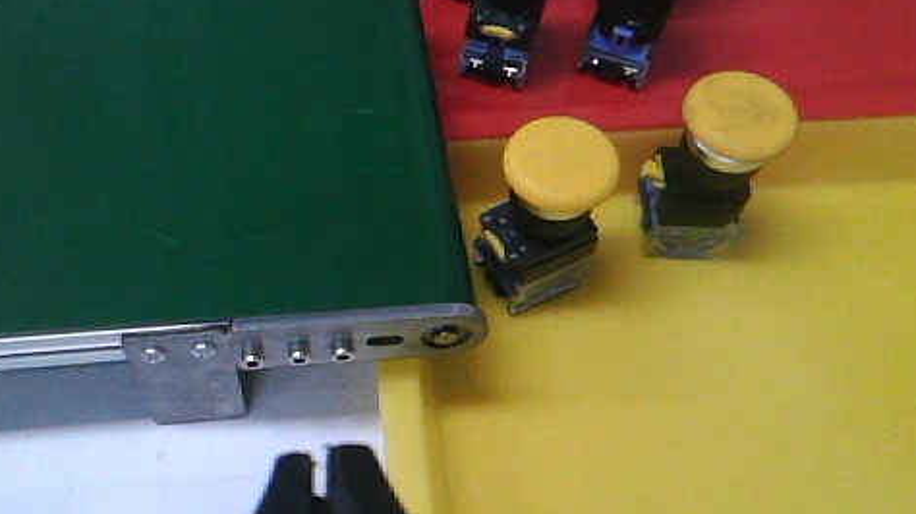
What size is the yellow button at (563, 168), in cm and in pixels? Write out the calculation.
Physical span ~ 3.7 cm
Opposite edges: (522, 127), (598, 203)
Span in pixels = sqrt((598 - 522)**2 + (203 - 127)**2) = 107 px
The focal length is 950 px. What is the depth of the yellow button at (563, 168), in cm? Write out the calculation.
Depth = focal length * physical span / span in pixels = 950 * 3.7 / 107 = 32.9 cm
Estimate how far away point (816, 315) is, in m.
0.367
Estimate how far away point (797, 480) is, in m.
0.333
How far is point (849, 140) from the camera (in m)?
0.384
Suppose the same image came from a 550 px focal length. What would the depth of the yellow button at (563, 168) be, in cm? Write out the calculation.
Depth = focal length * physical span / span in pixels = 550 * 3.7 / 107 = 19.0 cm
